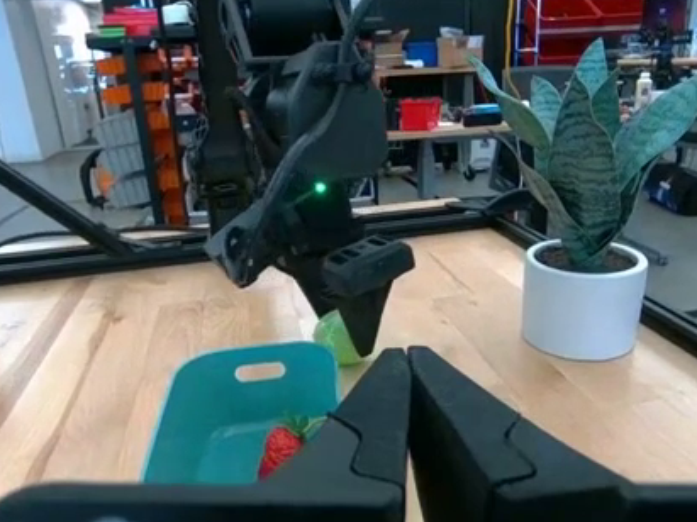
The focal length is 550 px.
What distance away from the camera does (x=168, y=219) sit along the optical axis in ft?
8.558

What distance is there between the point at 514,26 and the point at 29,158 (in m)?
4.030

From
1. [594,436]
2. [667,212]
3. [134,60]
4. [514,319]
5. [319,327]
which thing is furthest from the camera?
[667,212]

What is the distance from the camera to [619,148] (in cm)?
40.3

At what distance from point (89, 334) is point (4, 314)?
12.9cm

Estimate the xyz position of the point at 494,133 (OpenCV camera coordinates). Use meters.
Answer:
(0.606, -0.531, 2.292)

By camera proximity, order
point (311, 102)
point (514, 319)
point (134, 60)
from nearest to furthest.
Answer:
point (311, 102) < point (514, 319) < point (134, 60)

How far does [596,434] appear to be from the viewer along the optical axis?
0.355 m

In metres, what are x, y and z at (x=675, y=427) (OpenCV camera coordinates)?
(0.217, 0.111, 0.357)

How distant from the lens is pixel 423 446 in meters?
0.085

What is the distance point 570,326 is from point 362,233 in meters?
0.183

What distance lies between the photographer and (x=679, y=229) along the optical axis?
10.350 ft

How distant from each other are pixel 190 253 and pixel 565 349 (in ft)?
1.538

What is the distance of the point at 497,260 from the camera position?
0.654 m

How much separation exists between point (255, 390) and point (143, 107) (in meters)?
2.348

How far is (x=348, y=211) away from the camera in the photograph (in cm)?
40.4

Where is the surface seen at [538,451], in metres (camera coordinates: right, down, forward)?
(0.022, 0.022, 0.064)

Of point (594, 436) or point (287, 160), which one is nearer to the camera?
point (287, 160)

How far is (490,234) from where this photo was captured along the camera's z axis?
0.743m

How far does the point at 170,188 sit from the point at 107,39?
66.8 cm

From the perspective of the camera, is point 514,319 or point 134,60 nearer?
point 514,319

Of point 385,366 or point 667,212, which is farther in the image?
point 667,212

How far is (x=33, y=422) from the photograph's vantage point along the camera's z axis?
1.320 ft
